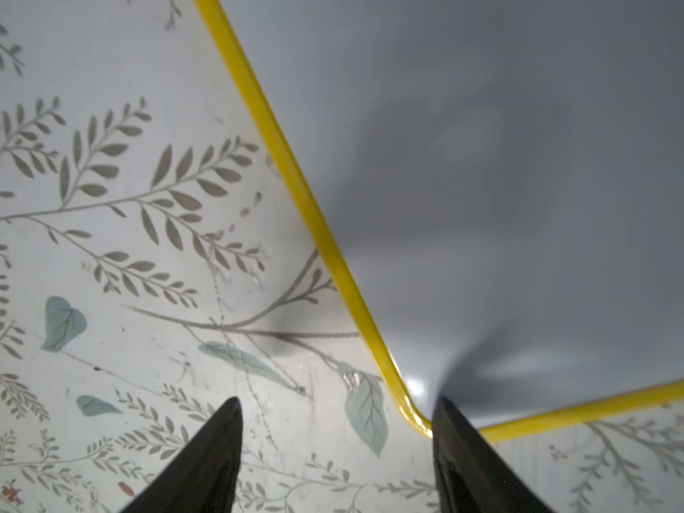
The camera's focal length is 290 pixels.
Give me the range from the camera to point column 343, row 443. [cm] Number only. 11.2
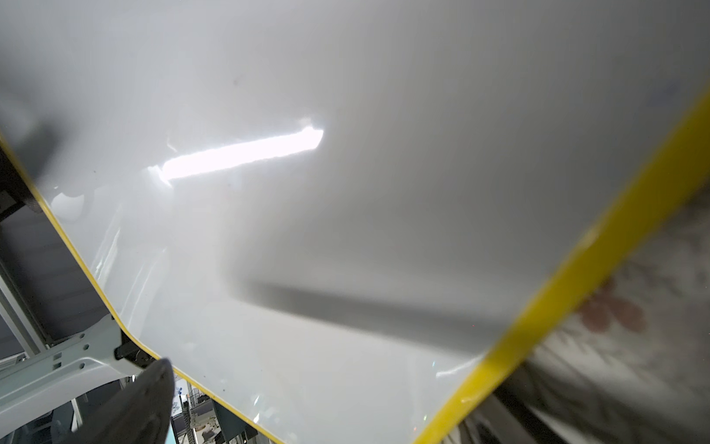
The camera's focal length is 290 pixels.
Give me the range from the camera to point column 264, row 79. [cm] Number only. 6.0
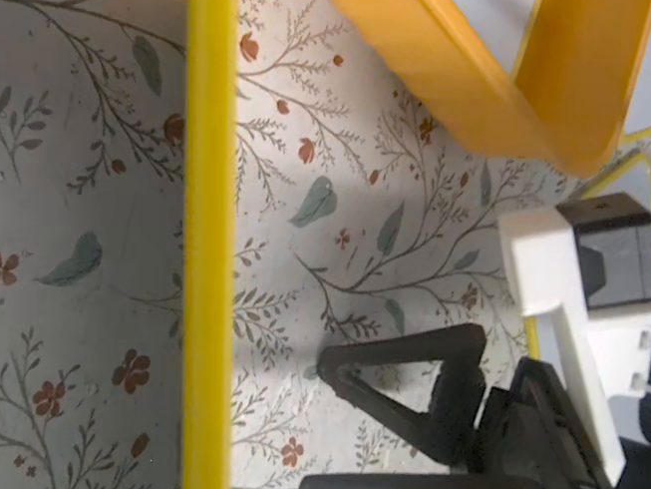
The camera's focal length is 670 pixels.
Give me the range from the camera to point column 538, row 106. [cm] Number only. 41.1
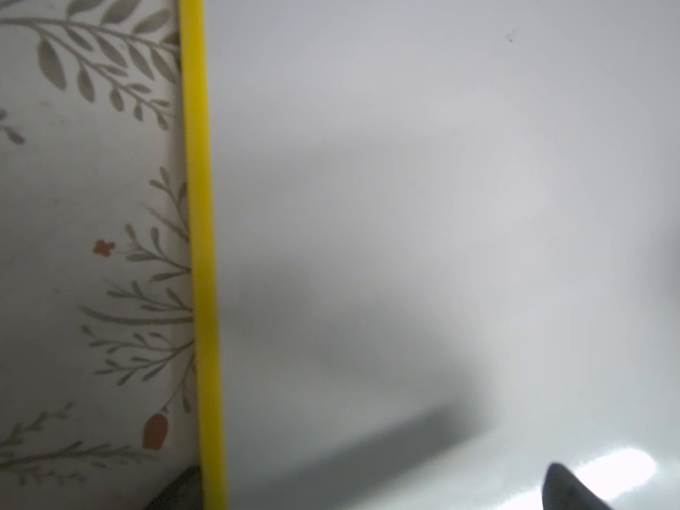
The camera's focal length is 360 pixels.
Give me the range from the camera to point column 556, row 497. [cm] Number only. 7.9
